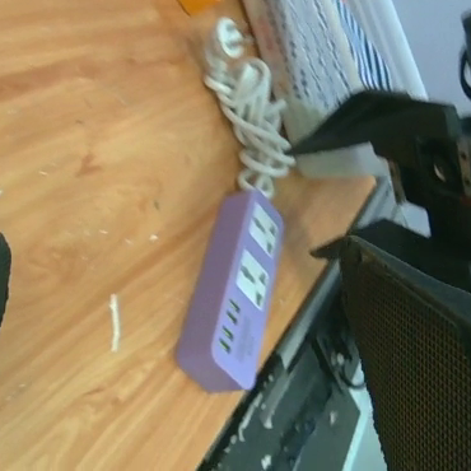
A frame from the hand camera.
the socket seen at (218, 349) width ... 6 cm.
the socket seen at (218, 349) z-depth ... 35 cm.
the socket seen at (218, 349) span ... 15 cm.
